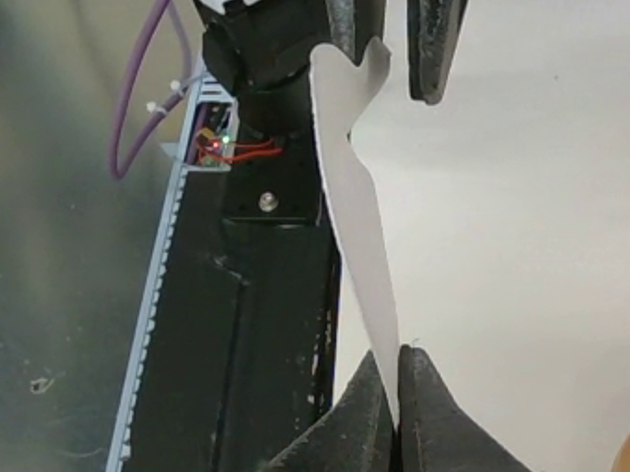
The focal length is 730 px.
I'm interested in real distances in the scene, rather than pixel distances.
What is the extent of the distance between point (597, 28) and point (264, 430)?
431 mm

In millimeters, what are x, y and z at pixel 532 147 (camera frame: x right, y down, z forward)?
(169, -69, 553)

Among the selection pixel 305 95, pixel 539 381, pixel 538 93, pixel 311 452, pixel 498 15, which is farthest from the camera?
pixel 498 15

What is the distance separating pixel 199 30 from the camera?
0.670 meters

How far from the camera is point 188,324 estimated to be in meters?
0.517

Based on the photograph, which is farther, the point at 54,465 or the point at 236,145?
the point at 236,145

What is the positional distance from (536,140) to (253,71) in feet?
0.736

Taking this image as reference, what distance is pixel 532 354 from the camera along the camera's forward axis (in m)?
0.466

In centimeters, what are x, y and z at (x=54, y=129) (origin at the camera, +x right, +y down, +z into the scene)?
(-21.3, -8.7, 63.6)

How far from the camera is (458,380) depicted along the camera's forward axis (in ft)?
1.527

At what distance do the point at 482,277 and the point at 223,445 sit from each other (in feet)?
0.678

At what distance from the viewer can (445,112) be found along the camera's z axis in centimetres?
58.4

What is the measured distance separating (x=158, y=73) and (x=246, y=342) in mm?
271

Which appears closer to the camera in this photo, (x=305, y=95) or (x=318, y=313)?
(x=318, y=313)

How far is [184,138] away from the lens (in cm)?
60.7

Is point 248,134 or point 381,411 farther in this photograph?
point 248,134

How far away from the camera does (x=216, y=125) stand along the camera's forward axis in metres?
0.609

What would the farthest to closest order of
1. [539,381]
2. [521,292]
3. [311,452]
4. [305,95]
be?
[305,95] > [521,292] > [539,381] > [311,452]

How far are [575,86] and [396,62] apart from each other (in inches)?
5.89

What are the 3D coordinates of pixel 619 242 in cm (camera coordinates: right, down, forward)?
(21.7, 0.4, 49.8)

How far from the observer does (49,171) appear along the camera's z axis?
61.2 cm

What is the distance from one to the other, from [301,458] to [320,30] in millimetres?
429

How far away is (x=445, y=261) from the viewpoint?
0.513 meters
